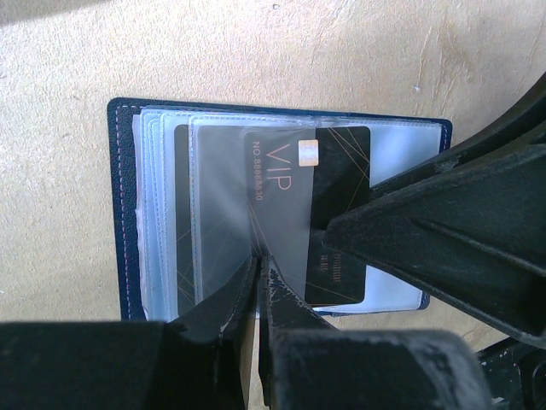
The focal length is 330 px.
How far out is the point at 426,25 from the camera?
0.524ft

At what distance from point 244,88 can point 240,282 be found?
3.33 inches

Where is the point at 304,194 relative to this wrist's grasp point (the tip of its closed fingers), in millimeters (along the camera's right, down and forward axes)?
(20, -31, 3)

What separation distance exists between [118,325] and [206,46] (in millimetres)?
131

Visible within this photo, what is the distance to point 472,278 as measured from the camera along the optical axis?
0.120 meters

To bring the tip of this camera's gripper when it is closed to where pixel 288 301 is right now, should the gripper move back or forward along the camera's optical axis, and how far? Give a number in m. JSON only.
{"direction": "back", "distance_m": 0.056}

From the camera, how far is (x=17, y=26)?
4.69 inches

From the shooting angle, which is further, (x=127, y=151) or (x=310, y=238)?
(x=310, y=238)

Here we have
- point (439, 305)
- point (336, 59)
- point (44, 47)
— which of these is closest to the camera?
point (44, 47)

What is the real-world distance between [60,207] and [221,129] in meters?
0.074

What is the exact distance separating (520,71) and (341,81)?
4.22 inches

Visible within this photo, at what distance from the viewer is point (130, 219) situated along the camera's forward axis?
0.141m

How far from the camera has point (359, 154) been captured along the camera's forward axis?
0.503 ft

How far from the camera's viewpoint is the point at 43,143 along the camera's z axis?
12.9 cm

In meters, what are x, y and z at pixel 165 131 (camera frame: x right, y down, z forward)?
(-0.045, -0.030, 0.132)

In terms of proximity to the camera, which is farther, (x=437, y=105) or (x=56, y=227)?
(x=437, y=105)

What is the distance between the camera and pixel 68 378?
2.9cm

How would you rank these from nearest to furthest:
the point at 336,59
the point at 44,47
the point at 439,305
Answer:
the point at 44,47 → the point at 336,59 → the point at 439,305

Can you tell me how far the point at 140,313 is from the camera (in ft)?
0.491

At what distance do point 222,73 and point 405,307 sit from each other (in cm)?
15.5

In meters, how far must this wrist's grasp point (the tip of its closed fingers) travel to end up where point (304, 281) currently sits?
0.027

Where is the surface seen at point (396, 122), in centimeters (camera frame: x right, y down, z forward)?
(5.8, -4.1, 16.0)

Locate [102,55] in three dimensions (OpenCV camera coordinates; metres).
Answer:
(-0.068, -0.059, 0.128)

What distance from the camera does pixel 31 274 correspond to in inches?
5.43

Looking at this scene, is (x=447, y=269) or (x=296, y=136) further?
(x=296, y=136)

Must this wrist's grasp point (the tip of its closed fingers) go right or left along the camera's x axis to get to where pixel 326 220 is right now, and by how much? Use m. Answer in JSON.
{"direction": "right", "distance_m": 0.031}

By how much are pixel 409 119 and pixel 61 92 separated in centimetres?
15.6
